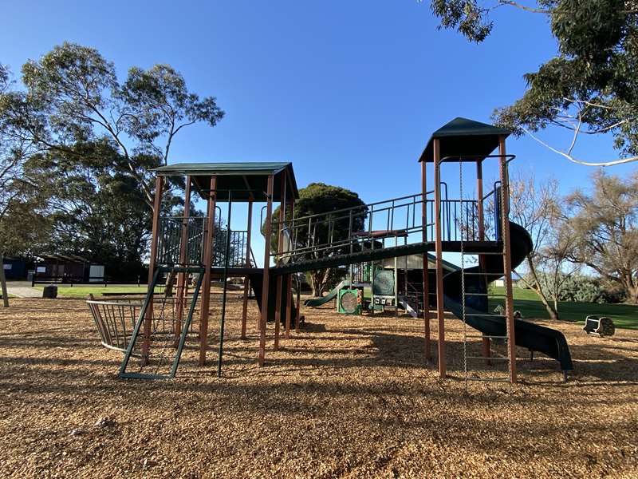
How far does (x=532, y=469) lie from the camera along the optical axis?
2932 millimetres

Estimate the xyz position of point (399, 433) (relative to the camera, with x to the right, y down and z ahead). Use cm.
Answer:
(86, 206, 353)

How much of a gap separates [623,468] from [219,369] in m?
4.93

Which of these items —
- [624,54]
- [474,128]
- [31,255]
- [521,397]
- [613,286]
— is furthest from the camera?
[31,255]

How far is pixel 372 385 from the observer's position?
203 inches

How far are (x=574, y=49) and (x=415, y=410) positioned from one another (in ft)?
26.9

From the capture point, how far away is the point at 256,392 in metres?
4.76

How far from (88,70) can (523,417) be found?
21414 mm

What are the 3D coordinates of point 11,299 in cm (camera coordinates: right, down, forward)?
(-1605, 314, 1739)

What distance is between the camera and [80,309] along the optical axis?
14.4 meters

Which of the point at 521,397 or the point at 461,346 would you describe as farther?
the point at 461,346

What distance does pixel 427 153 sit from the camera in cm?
725

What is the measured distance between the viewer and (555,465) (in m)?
3.03

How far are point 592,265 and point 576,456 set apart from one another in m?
35.4

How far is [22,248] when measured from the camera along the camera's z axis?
78.2 feet

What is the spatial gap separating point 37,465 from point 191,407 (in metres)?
1.56

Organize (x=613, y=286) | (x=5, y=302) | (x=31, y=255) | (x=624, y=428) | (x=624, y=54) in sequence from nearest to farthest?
(x=624, y=428) → (x=624, y=54) → (x=5, y=302) → (x=613, y=286) → (x=31, y=255)

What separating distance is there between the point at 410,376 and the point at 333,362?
1524 mm

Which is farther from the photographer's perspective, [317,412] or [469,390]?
[469,390]

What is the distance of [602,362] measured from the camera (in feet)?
23.9

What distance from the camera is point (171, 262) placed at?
6.10 metres

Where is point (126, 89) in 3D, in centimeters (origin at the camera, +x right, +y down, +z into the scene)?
(-1016, -793, 1758)

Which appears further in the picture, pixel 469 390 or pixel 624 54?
pixel 624 54
